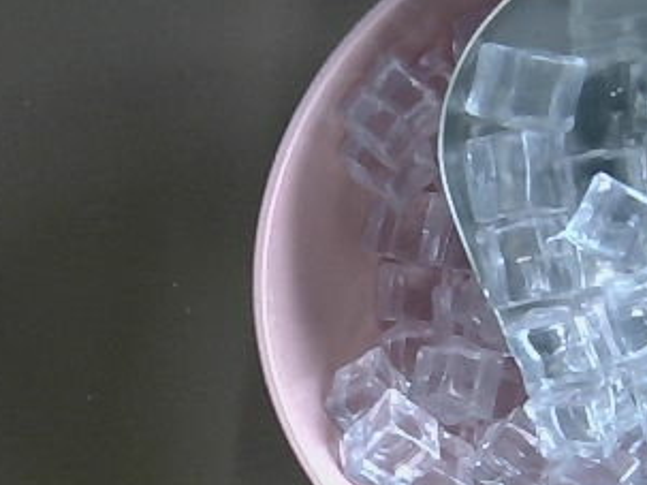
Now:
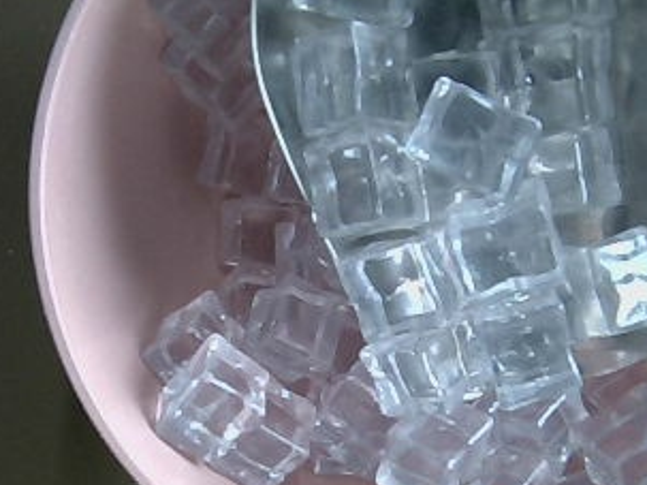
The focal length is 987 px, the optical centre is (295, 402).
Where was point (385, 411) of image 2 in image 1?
[544, 454]
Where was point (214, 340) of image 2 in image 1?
[392, 395]
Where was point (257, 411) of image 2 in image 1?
[431, 454]
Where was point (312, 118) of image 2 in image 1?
[483, 206]
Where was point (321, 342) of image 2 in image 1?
[479, 391]
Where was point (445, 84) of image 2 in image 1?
[603, 180]
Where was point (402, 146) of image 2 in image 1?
[563, 231]
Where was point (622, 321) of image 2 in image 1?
out of view
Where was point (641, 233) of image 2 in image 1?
out of view
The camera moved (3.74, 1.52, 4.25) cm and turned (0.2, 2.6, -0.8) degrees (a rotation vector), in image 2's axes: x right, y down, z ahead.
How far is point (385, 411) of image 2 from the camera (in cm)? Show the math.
Same point in image 1: (544, 454)
Lens distortion: small
With the camera's turn undone = (544, 454) rotated by (-0.2, -2.6, 0.8) degrees = (496, 460)
Disparity in x = 496 - 385 = 111 px
Pixels from centre = 496 - 295 = 201 px
Depth = (focal length × move right - pixels from centre × move ahead) / disparity = (987 × 3.74 - 201 × 4.25) / 111 = (3691.38 - 854.25) / 111 = 2837.13 / 111 = 25.6 cm
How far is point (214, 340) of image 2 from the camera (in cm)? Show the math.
Same point in image 1: (392, 395)
Lens distortion: small
With the camera's turn undone = (392, 395) rotated by (-0.2, -2.6, 0.8) degrees = (347, 400)
Disparity in x = 347 - 214 = 133 px
Pixels from centre = 347 - 295 = 52 px
Depth = (focal length × move right - pixels from centre × move ahead) / disparity = (987 × 3.74 - 52 × 4.25) / 133 = (3691.38 - 221) / 133 = 3470.38 / 133 = 26.1 cm
